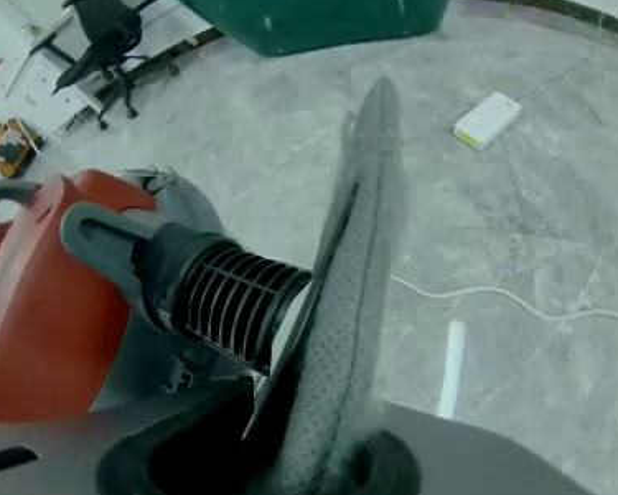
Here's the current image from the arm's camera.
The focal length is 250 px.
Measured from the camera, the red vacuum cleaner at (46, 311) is 3.0 in away.
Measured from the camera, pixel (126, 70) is 50.2 in away.
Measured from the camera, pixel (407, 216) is 20.3 in away.
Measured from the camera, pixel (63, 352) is 3.3 in away.
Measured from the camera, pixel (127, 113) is 44.7 in away.
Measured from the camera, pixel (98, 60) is 35.3 in away.
